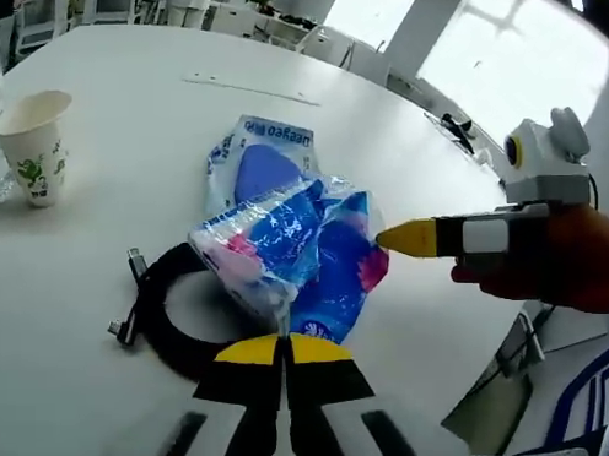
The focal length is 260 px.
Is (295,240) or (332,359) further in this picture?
(295,240)

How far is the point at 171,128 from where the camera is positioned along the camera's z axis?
10.44 inches

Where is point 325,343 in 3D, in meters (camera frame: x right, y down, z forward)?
(0.010, 0.049, 0.103)

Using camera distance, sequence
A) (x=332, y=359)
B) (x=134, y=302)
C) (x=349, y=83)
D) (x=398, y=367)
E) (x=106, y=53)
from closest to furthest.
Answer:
1. (x=332, y=359)
2. (x=134, y=302)
3. (x=398, y=367)
4. (x=106, y=53)
5. (x=349, y=83)

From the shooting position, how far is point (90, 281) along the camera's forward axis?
130 mm

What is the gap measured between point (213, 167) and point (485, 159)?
62.90 inches

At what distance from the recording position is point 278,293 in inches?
4.76

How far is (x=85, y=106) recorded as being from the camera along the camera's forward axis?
0.735ft

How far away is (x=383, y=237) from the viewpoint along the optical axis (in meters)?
0.183

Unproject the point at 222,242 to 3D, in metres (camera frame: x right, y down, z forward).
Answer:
(-0.042, 0.007, 0.129)

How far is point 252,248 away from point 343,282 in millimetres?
64

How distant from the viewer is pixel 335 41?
2941mm

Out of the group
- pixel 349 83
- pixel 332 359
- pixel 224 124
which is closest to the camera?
pixel 332 359

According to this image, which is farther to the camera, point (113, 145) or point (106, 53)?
point (106, 53)

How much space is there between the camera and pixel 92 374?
97 millimetres

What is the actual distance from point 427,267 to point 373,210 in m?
0.158

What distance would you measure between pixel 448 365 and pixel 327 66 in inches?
41.83

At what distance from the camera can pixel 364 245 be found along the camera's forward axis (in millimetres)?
185

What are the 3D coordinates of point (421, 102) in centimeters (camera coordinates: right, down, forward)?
(118.6, -122.9, 217.0)

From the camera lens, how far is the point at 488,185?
908mm

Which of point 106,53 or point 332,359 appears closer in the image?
point 332,359

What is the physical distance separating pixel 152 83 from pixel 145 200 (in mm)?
265

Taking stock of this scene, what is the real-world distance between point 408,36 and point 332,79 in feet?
8.604
